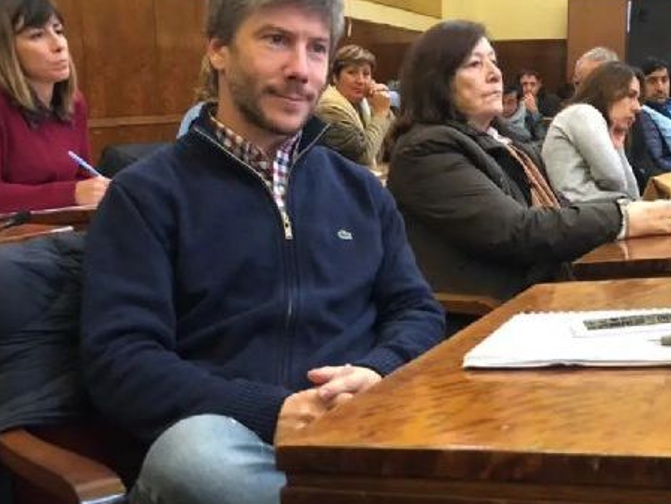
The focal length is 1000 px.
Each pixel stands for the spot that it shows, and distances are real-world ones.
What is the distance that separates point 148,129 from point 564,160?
11.1 ft

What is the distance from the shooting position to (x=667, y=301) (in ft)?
4.47

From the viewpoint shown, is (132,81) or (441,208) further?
(132,81)

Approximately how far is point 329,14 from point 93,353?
664 mm

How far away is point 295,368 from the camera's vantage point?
1.48 m

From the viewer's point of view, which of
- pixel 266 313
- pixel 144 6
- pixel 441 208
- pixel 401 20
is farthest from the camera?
pixel 401 20

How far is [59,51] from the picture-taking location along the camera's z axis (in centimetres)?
262

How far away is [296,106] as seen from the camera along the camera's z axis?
1589mm

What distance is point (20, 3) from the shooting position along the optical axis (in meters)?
2.63

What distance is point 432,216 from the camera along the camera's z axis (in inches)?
87.9

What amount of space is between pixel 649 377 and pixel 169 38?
5.69m

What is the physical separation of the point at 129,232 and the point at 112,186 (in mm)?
87

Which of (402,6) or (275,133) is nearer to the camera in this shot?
(275,133)

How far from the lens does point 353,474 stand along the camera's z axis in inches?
33.4

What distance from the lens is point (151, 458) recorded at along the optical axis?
120cm

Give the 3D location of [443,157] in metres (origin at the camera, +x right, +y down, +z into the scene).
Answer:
(0.24, -0.21, 2.25)

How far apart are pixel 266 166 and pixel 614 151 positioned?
206cm

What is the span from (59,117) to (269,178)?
1.31 m

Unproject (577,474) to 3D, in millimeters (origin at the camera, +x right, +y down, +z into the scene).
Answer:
(191, 176, 770)

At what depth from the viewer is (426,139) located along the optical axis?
7.49ft

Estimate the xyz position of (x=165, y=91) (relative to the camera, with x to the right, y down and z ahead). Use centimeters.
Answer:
(-105, -99, 638)

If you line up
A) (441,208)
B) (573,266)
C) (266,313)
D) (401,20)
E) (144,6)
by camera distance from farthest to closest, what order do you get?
(401,20) > (144,6) > (441,208) > (573,266) > (266,313)

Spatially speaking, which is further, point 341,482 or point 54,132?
point 54,132
